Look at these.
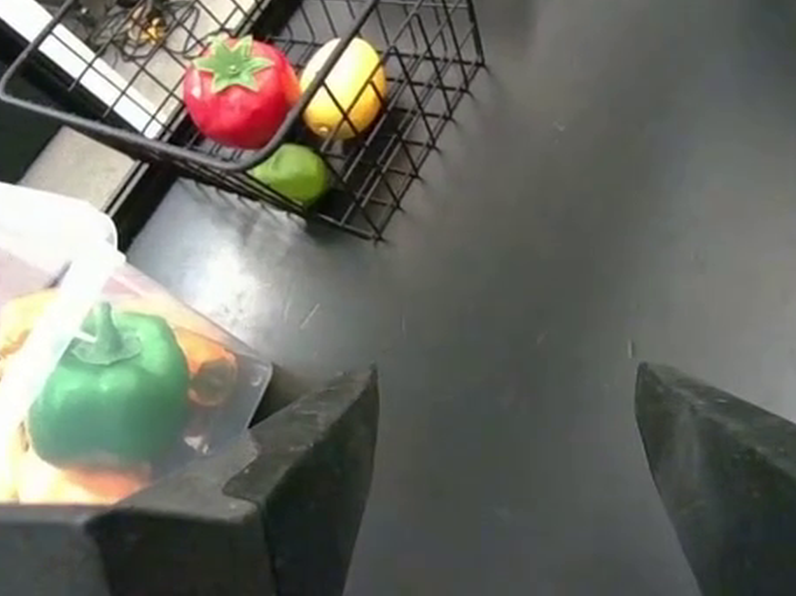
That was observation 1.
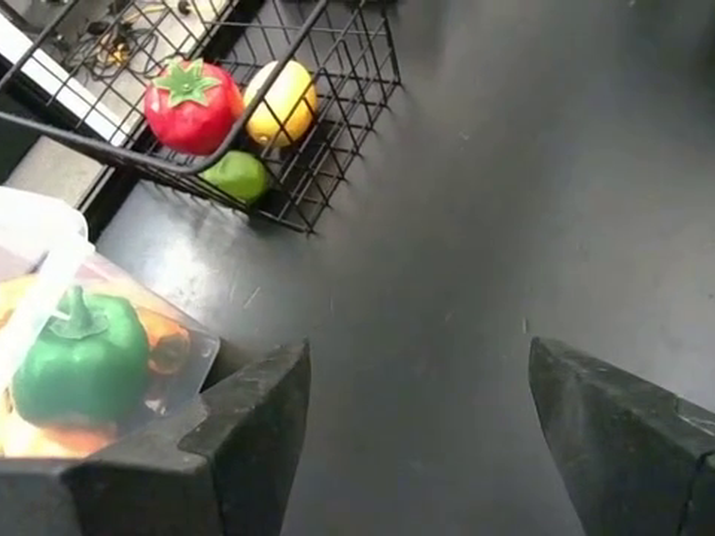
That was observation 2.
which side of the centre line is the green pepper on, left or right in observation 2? left
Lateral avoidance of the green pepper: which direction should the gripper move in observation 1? right
